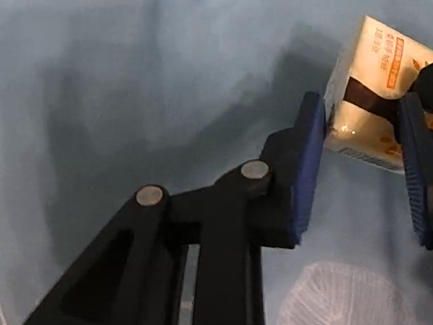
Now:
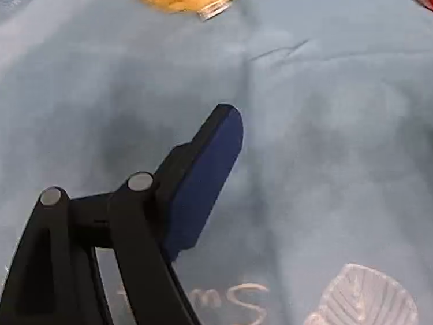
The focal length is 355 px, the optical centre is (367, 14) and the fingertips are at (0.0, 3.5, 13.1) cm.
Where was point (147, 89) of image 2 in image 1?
[36, 43]
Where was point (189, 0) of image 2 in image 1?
out of view
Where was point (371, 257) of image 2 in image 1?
[340, 250]
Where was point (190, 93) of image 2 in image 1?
[85, 42]
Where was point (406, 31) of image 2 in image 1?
out of view
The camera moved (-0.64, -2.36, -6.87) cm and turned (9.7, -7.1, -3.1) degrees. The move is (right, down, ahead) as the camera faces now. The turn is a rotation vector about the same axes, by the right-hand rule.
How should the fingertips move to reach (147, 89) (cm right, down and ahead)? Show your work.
Same point in image 1: (36, 43)
Lens distortion: too large to triangulate
Estimated depth: about 21.8 cm
Right of the camera: about -16.0 cm
Down from the camera: about 5.4 cm
From the fingertips = (right, down, depth) - fingertips = (-16.0, 5.4, 21.8) - (0.0, 3.5, 13.1) = (-16.0, 1.9, 8.7) cm
Between the fingers? no
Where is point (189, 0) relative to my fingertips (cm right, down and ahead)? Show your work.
Same point in image 1: out of view, so can't triangulate
Estimated depth: about 27.1 cm
Right of the camera: about -15.0 cm
Down from the camera: about -1.2 cm
From the fingertips = (right, down, depth) - fingertips = (-15.0, -1.2, 27.1) - (0.0, 3.5, 13.1) = (-15.0, -4.7, 14.0) cm
Between the fingers? no
